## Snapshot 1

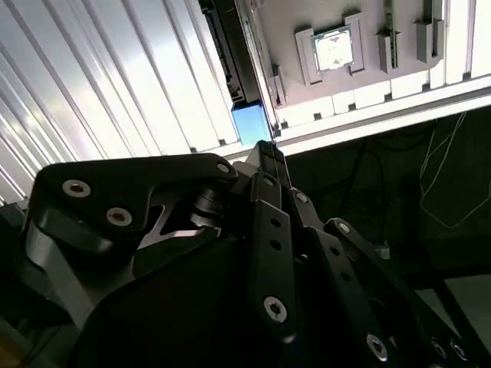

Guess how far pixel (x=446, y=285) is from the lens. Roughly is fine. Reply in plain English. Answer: Depth: 1.59 m.
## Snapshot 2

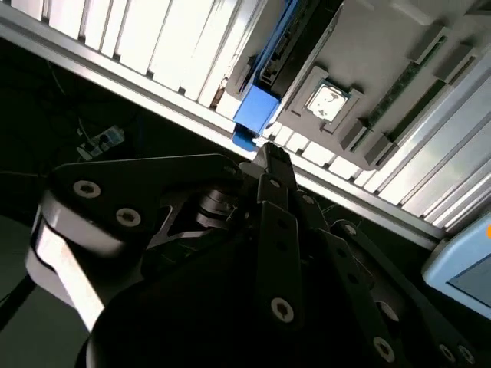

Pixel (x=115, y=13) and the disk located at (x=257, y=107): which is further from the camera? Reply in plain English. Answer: It's pixel (x=115, y=13).
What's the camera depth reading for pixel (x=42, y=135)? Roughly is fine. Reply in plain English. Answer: Depth: 1.32 m.
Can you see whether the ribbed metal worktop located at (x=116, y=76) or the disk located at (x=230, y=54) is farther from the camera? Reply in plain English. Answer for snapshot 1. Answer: The ribbed metal worktop is deeper.
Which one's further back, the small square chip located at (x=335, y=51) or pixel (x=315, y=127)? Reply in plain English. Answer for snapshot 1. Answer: Probably pixel (x=315, y=127).
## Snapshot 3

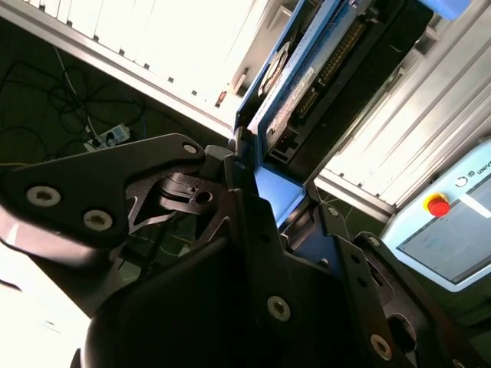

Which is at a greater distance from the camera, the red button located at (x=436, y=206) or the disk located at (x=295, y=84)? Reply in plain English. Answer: the red button
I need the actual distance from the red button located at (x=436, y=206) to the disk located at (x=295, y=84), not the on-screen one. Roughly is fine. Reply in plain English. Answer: 0.44 m
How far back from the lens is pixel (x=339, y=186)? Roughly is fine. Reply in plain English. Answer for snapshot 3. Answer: Roughly 0.53 m from the viewpoint.
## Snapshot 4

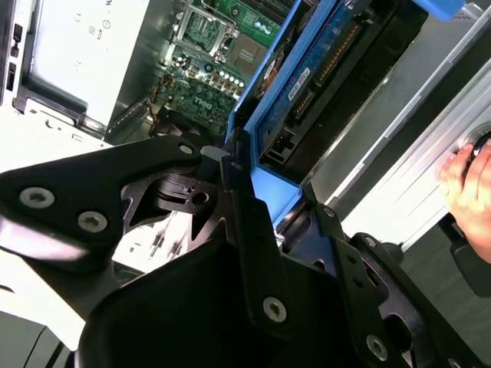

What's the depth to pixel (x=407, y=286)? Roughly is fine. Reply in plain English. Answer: Roughly 0.10 m from the viewpoint.
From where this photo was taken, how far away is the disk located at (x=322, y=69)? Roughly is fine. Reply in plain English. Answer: Its depth is about 0.12 m.
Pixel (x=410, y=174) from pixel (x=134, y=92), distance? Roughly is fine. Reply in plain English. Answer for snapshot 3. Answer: roughly 1.17 m
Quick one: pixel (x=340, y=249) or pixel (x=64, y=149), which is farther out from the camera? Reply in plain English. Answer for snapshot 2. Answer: Pixel (x=64, y=149) is the more distant one.
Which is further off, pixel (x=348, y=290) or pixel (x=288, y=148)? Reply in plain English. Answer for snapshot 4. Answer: Pixel (x=288, y=148).
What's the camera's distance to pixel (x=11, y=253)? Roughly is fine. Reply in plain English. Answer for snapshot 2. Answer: Somewhere near 1.45 m.
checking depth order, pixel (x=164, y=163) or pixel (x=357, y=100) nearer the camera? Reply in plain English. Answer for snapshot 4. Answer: Pixel (x=164, y=163) is closest.
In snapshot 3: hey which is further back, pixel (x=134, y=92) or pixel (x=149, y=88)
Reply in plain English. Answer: My answer is pixel (x=134, y=92).
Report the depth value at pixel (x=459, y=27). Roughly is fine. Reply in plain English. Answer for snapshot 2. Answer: Roughly 0.29 m from the viewpoint.
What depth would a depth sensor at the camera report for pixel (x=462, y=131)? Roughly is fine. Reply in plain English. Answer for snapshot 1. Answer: Somewhere near 1.21 m.
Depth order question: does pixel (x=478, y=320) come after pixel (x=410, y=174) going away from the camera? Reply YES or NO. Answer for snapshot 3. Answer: YES
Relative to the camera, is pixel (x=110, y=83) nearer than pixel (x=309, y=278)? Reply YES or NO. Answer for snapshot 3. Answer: NO
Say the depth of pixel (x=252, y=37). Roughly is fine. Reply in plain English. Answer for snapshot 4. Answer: Approximately 0.38 m.
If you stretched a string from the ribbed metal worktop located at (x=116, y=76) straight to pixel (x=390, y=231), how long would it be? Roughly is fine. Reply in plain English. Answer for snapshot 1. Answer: Roughly 1.48 m in a straight line.
